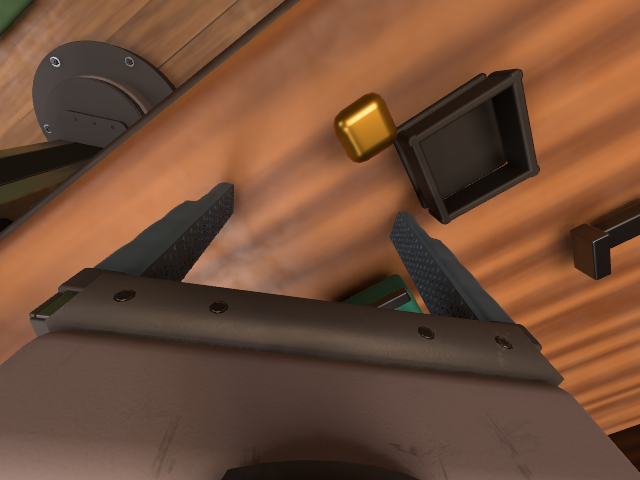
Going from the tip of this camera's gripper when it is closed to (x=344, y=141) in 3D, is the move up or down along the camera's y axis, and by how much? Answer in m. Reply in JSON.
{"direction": "up", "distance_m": 0.030}

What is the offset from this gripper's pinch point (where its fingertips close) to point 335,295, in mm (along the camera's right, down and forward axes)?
(19, 77, 51)

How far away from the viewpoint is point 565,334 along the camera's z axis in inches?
12.66

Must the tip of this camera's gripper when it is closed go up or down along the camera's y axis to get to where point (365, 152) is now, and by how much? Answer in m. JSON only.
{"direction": "up", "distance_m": 0.025}

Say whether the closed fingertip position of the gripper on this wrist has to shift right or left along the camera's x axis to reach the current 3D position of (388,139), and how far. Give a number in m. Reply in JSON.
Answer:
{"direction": "right", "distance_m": 0.039}

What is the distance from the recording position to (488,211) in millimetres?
229

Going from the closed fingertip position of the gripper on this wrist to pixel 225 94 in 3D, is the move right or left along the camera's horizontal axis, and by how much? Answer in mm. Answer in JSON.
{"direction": "left", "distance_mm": 58}

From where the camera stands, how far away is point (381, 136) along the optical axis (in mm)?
137

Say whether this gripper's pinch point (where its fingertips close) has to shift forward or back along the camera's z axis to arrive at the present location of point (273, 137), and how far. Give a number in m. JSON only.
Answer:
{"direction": "back", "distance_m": 0.023}

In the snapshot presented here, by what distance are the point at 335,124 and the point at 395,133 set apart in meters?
0.032

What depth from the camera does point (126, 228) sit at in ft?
0.675

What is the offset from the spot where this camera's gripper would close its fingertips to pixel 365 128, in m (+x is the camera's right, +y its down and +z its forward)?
(0.027, -0.035, -0.073)

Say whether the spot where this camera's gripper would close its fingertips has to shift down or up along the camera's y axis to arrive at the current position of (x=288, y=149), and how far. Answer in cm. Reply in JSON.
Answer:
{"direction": "up", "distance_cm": 4.3}

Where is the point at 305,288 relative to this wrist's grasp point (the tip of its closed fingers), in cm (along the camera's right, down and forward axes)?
(-1.1, 6.8, 4.3)

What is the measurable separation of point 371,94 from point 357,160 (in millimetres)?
32

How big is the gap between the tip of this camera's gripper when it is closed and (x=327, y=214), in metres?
0.013

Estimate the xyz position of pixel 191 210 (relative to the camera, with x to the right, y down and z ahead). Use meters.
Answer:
(-0.070, -0.016, 0.142)

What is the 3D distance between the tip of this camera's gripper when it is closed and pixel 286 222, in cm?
2.7

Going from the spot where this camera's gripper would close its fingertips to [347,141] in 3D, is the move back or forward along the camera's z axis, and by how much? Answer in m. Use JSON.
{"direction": "back", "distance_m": 0.069}

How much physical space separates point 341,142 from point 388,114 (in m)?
0.027
